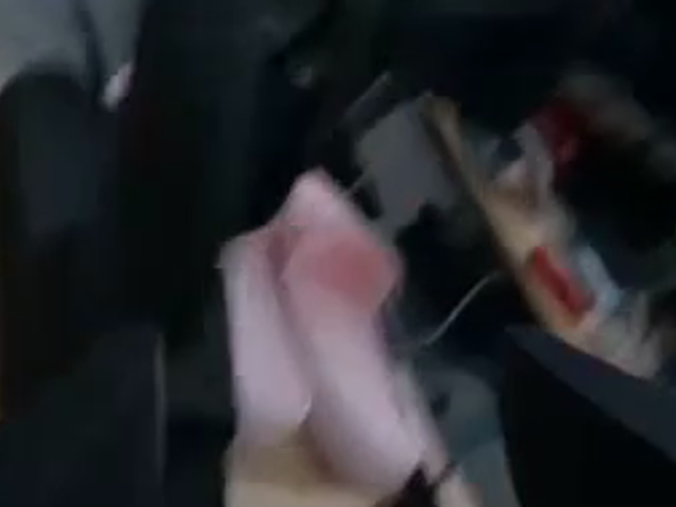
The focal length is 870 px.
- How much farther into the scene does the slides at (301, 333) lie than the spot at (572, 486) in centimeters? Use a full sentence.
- Along the optical axis, the slides at (301, 333) are offset behind the spot at (572, 486) by 39.2 cm.
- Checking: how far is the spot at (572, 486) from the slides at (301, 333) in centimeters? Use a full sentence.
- The distance separating the spot at (572, 486) and the slides at (301, 333) is roughly 39.5 cm.
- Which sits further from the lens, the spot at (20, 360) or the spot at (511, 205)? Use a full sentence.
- Of the spot at (511, 205) and the spot at (20, 360), the camera is farther from the spot at (511, 205).
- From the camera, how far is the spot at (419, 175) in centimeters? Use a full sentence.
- The spot at (419, 175) has a depth from the camera of 323.8 cm.
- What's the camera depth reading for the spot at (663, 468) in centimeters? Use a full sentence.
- By my estimate, the spot at (663, 468) is 7.3 cm from the camera.
